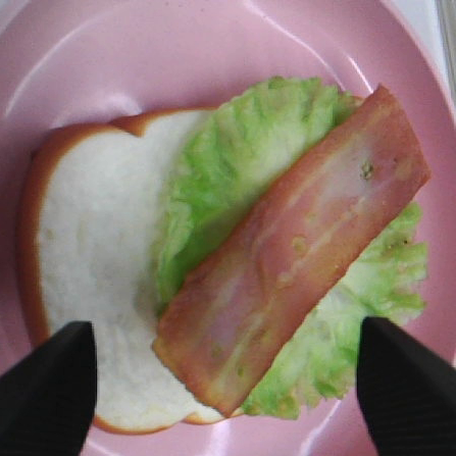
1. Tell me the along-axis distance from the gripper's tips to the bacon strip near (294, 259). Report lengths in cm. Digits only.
4.9
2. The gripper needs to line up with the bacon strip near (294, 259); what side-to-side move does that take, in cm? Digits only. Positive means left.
-2.3
